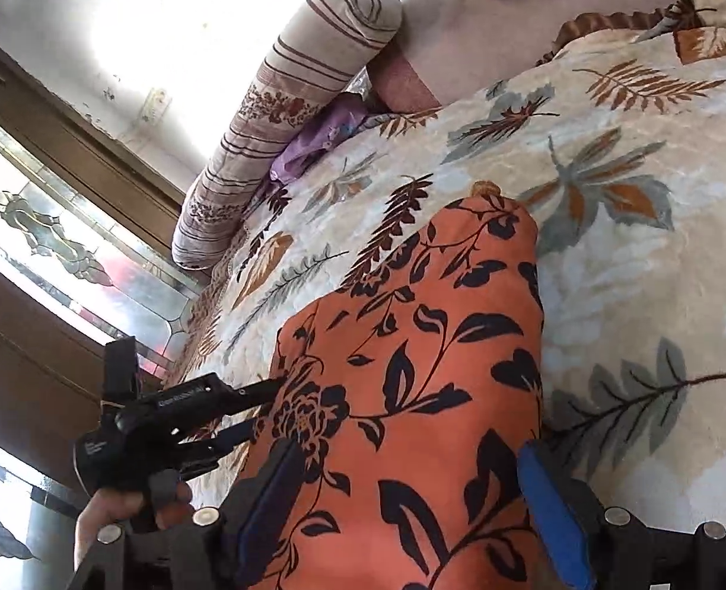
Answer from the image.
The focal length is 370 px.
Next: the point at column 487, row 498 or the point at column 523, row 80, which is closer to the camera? The closer one is the point at column 487, row 498.
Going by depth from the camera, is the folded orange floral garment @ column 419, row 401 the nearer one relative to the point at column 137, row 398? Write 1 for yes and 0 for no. 1
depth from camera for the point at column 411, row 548 Maybe 10.9 centimeters.
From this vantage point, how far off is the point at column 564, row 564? The depth is 5.8 centimeters.
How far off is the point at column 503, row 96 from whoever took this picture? Its depth is about 40.3 centimeters.
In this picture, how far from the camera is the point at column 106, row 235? About 95.4 centimeters.
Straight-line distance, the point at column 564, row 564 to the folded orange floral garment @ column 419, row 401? Close to 10.1 centimeters.
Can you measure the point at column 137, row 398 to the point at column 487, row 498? Close to 24.4 centimeters.
